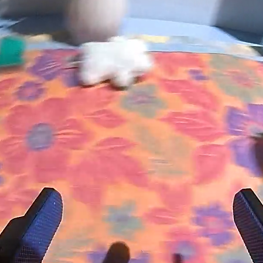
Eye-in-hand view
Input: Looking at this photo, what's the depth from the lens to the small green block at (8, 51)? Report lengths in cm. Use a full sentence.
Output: The small green block at (8, 51) sits 30.8 cm from the camera.
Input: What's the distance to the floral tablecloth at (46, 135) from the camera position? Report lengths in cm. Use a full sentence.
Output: Looking through the camera, the floral tablecloth at (46, 135) is about 25.6 cm away.
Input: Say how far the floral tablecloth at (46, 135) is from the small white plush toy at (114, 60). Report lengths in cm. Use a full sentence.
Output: The distance separating the floral tablecloth at (46, 135) and the small white plush toy at (114, 60) is roughly 12.1 cm.
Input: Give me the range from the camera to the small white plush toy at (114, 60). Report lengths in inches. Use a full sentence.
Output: Relative to the camera, the small white plush toy at (114, 60) sits at a depth of 12.2 in.
